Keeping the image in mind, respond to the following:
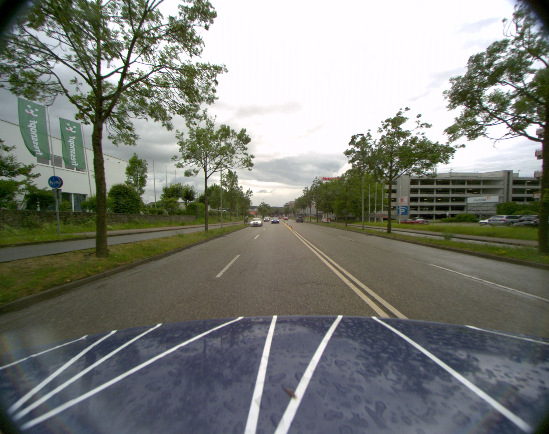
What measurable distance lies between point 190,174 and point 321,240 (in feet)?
38.9

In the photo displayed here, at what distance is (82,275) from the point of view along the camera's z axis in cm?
523

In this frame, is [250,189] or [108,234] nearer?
[108,234]

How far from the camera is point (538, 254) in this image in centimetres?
674

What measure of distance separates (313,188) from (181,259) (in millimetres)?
38983

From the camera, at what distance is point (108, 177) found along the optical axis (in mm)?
27409

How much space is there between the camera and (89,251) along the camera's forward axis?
7.55 meters

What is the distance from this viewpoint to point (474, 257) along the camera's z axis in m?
7.94

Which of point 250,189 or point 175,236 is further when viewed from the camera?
point 250,189

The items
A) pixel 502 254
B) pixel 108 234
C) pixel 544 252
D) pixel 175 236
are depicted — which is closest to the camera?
pixel 544 252

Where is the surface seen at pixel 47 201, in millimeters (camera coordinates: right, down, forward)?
(-16026, -1226, 13543)

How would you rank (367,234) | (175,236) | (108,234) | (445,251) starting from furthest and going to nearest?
(367,234), (108,234), (175,236), (445,251)

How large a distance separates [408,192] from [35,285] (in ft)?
254

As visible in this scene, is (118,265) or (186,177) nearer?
(118,265)

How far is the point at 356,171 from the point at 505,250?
11.2 m

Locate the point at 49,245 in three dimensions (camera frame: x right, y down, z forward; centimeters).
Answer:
(-1008, 118, 861)

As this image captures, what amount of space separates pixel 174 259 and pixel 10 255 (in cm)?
498

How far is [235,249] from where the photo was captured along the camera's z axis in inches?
398

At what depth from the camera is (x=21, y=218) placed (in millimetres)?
11210

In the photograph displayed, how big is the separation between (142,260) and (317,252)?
7106 mm

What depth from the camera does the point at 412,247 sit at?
35.7 feet

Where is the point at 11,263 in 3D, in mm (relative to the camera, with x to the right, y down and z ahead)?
(-7413, 1255, 5421)

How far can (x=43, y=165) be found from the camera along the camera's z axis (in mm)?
19876
